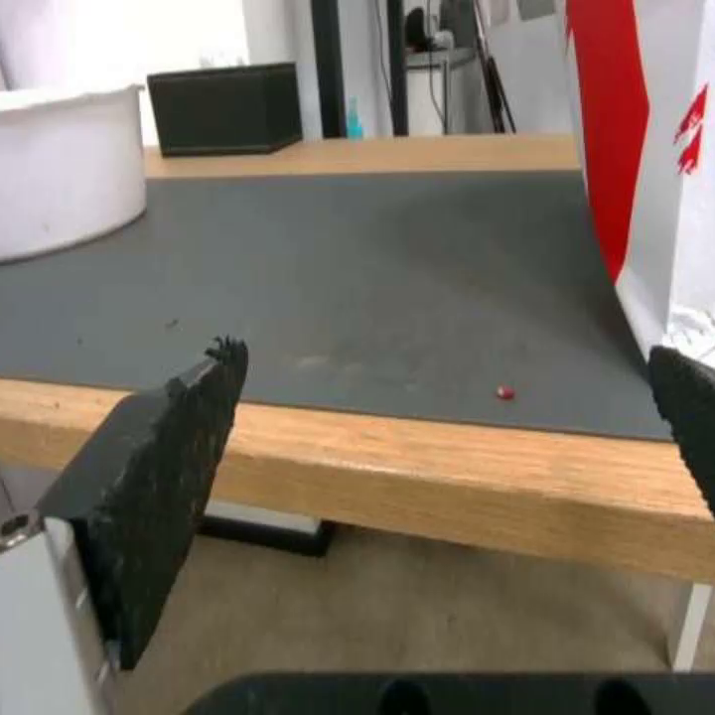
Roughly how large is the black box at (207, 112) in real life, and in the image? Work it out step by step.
Physical size ≈ 23.0 cm
Endpoints: (154, 117), (299, 105)
Size in pixels = √((299 − 154)² + (117 − 105)²) = 145 px
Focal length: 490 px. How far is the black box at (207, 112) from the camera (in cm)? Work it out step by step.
Distance from the camera = focal length × physical size ÷ size in pixels = 490 × 23.0 ÷ 145 = 77.7 cm
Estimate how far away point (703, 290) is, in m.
0.21
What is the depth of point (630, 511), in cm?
19.8
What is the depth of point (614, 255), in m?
0.26
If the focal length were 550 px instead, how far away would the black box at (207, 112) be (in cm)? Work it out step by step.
Distance from the camera = focal length × physical size ÷ size in pixels = 550 × 23.0 ÷ 145 = 87.2 cm
